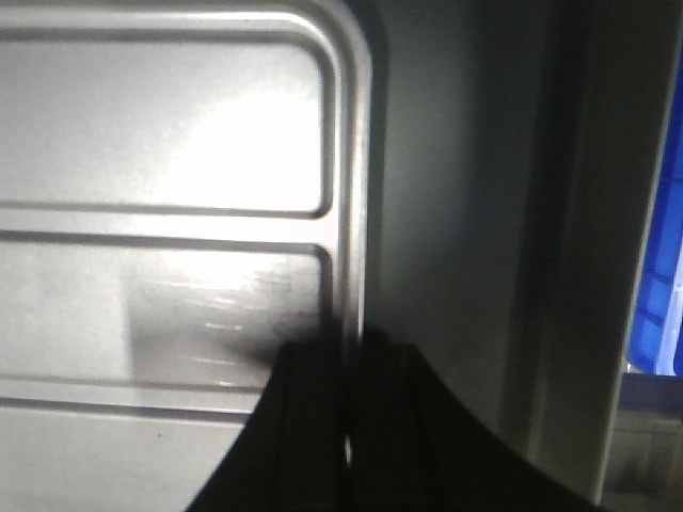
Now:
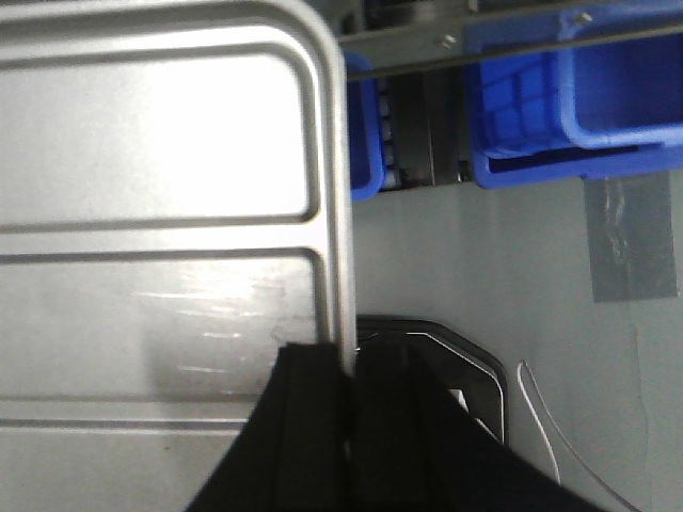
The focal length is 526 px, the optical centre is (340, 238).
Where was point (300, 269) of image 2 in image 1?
[308, 266]
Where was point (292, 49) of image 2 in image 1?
[316, 40]
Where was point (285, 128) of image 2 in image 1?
[302, 123]
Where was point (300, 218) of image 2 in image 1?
[311, 215]
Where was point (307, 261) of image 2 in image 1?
[316, 259]
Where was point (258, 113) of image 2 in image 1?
[275, 106]
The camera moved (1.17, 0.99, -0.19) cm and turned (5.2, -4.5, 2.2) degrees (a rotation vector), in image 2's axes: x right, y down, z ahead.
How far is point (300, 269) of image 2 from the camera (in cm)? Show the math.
Same point in image 1: (308, 266)
Lens distortion: small
With the camera's turn undone = (308, 266) rotated by (-5.2, 4.5, -2.2) degrees = (351, 315)
Parallax in x = 351 - 300 = 51 px
Pixels from centre = 351 - 340 = 11 px
Depth = (focal length × move right - pixels from centre × move ahead) / parallax = (526 × 1.17 - 11 × (-0.19)) / 51 = (615.42 - (-2.09)) / 51 = 617.51 / 51 = 12.1 cm
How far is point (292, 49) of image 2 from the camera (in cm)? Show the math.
Same point in image 1: (316, 40)
Lens distortion: small
With the camera's turn undone = (316, 40) rotated by (-5.2, 4.5, -2.2) degrees = (351, 93)
Parallax in x = 351 - 292 = 59 px
Pixels from centre = 351 - 340 = 11 px
Depth = (focal length × move right - pixels from centre × move ahead) / parallax = (526 × 1.17 - 11 × (-0.19)) / 59 = (615.42 - (-2.09)) / 59 = 617.51 / 59 = 10.5 cm
